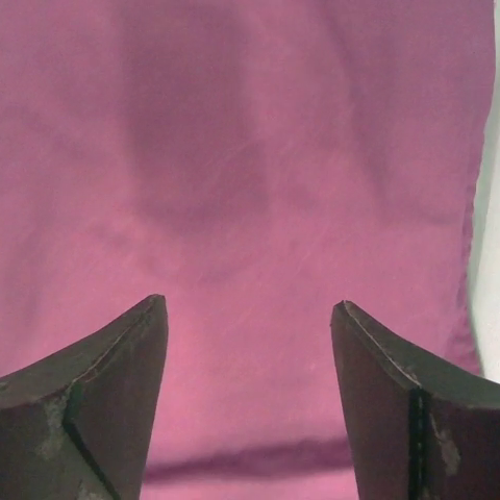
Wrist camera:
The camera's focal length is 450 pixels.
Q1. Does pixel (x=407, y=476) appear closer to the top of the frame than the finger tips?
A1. no

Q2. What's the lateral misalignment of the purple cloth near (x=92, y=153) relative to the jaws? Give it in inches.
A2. 2.7 to the left

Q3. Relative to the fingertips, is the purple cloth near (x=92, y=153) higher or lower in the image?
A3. higher

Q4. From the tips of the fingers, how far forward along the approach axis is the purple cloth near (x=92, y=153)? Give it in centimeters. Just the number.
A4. 7.6

